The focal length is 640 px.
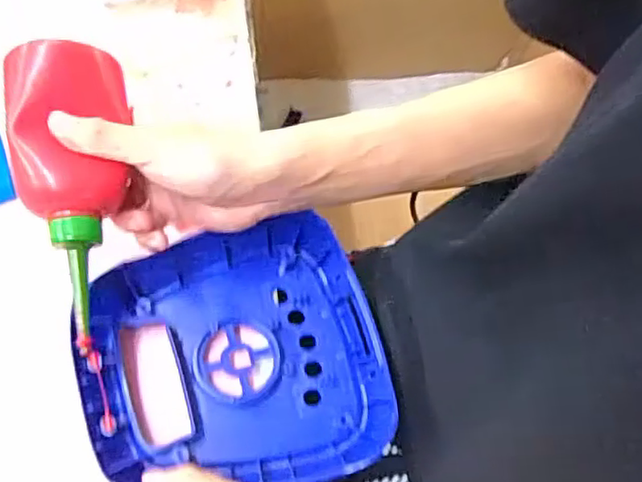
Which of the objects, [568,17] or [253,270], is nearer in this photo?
[568,17]

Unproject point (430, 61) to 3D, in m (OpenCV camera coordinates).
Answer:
(0.221, -0.365, 1.386)

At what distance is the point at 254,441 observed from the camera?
15.39 inches

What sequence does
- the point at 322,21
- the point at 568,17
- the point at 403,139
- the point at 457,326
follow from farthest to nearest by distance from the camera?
the point at 322,21, the point at 457,326, the point at 403,139, the point at 568,17

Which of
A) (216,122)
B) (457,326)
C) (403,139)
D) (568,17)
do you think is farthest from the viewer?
(216,122)

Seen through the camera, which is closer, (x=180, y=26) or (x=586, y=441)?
(x=586, y=441)

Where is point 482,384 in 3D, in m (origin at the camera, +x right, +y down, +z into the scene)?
(0.104, 0.093, 0.423)

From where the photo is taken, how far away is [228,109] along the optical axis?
495 millimetres

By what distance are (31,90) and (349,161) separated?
0.594 feet

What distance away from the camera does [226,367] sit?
0.400 meters

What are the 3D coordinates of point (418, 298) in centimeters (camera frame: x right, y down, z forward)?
(6.7, 4.1, 45.3)

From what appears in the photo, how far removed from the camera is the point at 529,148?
0.411 meters

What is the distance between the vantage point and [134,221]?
1.217 ft

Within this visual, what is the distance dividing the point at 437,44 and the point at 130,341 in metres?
1.090

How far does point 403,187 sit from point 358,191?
2.9 centimetres

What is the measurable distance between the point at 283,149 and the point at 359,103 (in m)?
1.070

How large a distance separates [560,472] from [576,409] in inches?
1.56

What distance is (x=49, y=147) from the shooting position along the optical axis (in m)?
0.340

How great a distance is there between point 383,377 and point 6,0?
0.429m

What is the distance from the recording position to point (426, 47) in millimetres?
1351

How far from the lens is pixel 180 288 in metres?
0.427

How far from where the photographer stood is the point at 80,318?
342 millimetres

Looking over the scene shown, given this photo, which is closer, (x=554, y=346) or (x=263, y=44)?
(x=554, y=346)
